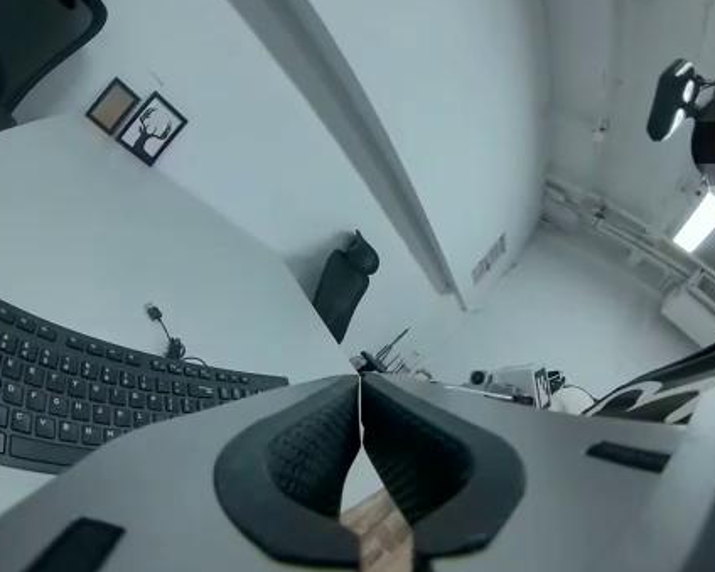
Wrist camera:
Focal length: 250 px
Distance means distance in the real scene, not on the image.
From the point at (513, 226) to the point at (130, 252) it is 8.8 feet.
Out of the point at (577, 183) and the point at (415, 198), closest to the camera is the point at (415, 198).
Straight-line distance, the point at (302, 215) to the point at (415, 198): 2.0 feet.
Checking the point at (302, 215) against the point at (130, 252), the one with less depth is the point at (130, 252).
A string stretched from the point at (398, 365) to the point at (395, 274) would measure 4.0 feet.
